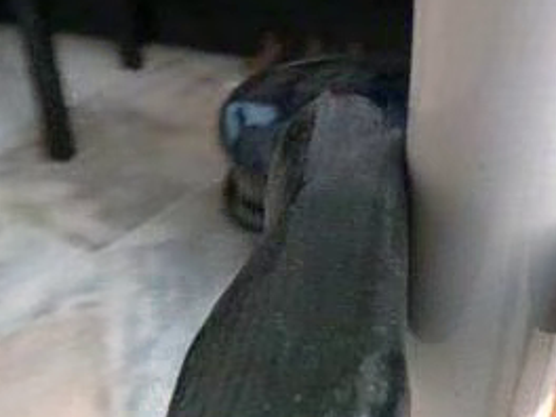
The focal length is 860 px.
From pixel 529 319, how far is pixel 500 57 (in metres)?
0.033

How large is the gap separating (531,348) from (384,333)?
0.106 ft

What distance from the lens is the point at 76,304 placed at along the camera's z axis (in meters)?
1.101

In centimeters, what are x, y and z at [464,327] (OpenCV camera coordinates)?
(1.9, 1.2, 8.9)

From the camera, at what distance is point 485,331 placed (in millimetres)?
88

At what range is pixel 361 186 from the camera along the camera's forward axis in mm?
81

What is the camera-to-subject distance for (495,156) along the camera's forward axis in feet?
0.235

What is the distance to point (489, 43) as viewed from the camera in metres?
0.065

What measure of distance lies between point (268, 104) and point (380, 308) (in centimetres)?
87.7

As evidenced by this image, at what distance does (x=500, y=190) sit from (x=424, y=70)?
13 millimetres

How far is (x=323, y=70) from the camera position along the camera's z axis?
0.973 meters

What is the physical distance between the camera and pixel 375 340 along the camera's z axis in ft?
0.214

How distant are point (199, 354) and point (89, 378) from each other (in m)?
0.986

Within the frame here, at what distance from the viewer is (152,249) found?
1161 mm

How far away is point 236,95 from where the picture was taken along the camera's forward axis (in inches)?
37.29

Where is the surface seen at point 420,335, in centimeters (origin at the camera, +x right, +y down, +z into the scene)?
(1.5, 1.4, 9.4)

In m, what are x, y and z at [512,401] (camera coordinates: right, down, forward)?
(0.027, 0.022, 0.099)
